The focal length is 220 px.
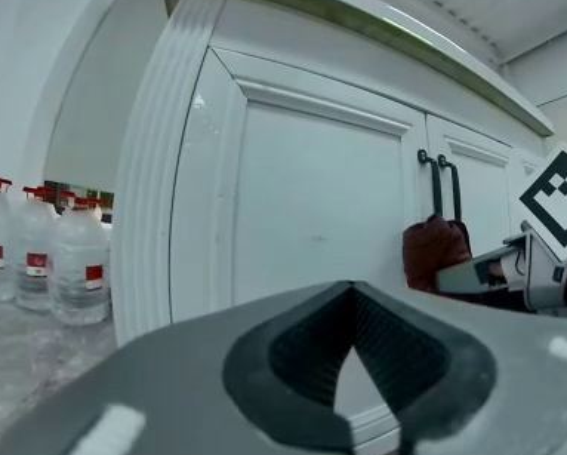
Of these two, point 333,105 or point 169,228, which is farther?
point 333,105

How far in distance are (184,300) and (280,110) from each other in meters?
0.192

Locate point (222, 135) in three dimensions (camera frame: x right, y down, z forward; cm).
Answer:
(-5.7, -7.8, 19.1)

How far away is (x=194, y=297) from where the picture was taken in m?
0.193

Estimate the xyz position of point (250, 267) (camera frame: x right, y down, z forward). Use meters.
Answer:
(-0.029, 0.035, 0.205)

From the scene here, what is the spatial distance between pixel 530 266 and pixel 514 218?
1.149 ft

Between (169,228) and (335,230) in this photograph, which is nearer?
(169,228)

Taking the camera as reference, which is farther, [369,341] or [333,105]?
[333,105]

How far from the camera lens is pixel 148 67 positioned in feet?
0.557

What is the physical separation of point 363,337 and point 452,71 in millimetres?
412

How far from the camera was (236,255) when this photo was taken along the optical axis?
0.662 ft

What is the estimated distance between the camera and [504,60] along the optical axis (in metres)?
1.495

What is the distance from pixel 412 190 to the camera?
0.241 meters

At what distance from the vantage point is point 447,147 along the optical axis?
0.829 feet

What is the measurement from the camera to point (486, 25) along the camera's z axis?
1.220 metres

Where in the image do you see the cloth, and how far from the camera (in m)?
(435, 252), 0.194 m

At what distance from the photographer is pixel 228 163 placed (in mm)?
194

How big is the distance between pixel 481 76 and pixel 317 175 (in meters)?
0.377
